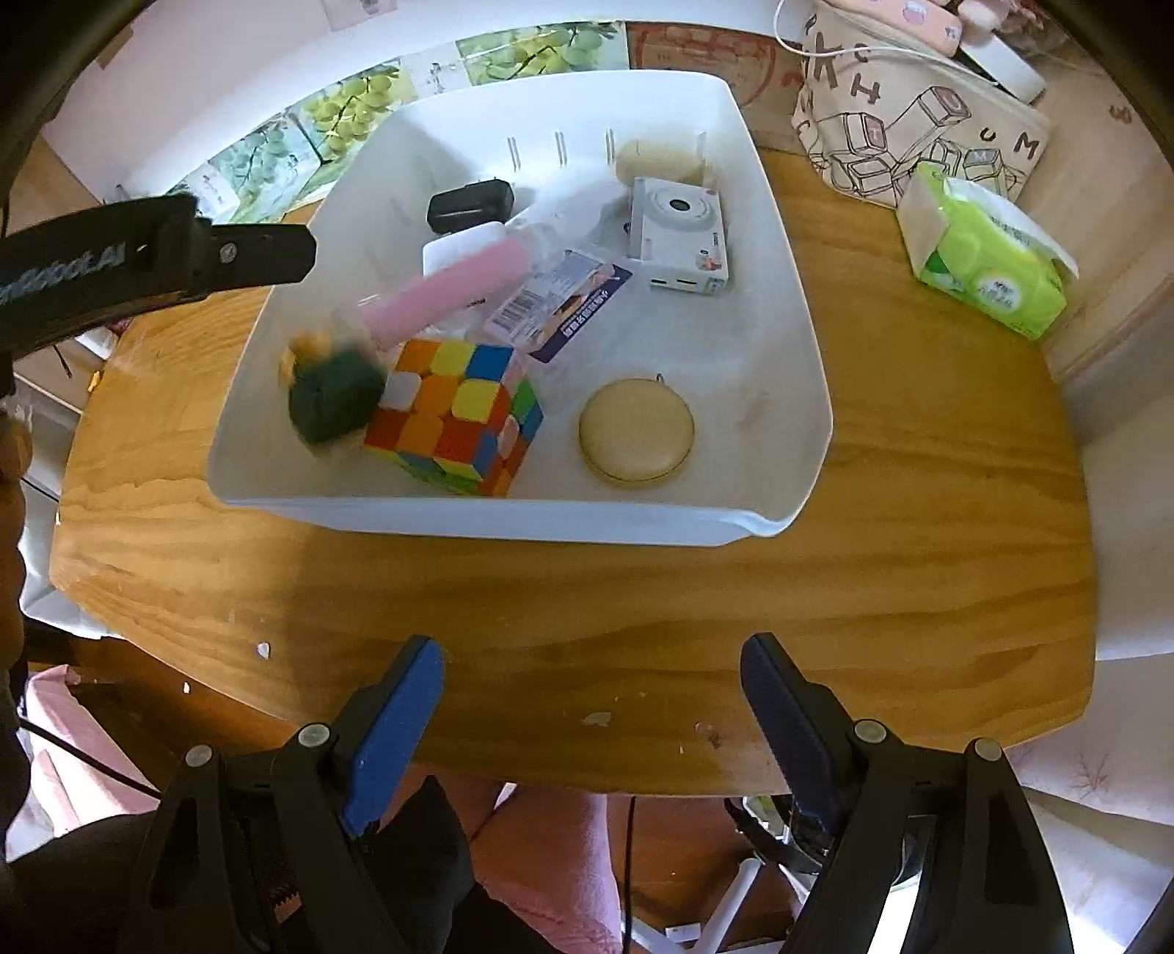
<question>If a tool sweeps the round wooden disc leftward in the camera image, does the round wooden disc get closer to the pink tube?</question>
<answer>Yes</answer>
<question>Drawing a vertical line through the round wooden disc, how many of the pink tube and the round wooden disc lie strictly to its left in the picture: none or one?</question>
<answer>One</answer>
